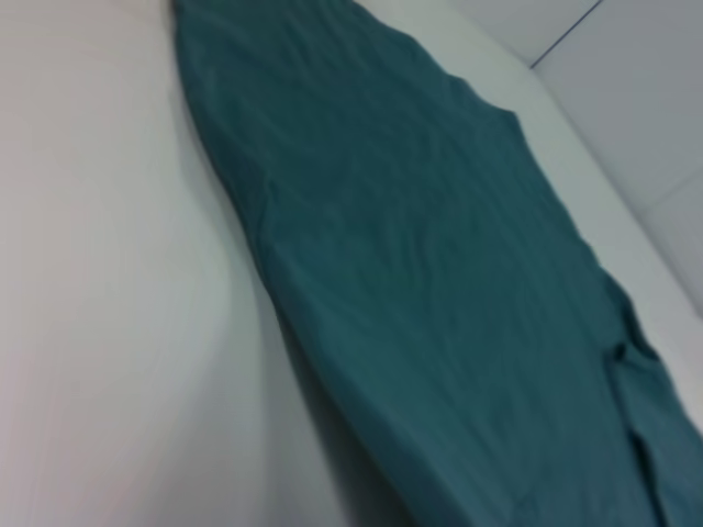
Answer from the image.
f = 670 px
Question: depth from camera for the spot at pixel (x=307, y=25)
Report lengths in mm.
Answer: 576 millimetres

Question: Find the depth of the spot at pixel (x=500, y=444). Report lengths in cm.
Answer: 37.1 centimetres

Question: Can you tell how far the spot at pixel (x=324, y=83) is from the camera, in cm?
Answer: 52.2 centimetres

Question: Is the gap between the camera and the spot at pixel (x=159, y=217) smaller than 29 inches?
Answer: Yes

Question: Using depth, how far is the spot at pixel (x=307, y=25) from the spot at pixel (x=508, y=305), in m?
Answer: 0.293 metres

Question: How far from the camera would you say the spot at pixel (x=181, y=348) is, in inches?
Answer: 10.2 inches

